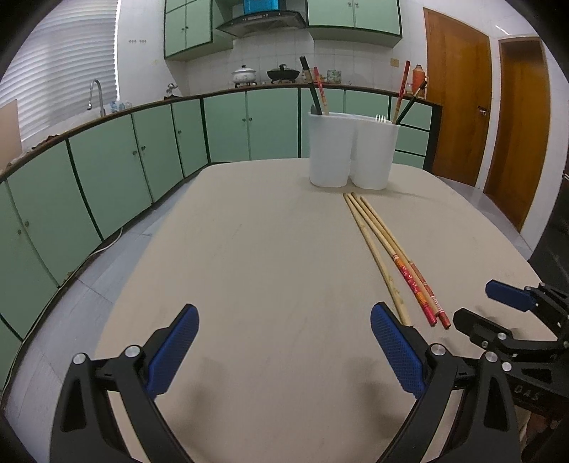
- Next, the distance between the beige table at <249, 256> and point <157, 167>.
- It comes to 155 cm.
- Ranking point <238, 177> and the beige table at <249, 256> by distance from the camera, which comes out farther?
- Point <238, 177> is further away.
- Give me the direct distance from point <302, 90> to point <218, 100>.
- I get 77 cm.
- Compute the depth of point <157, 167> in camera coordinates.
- 135 cm.
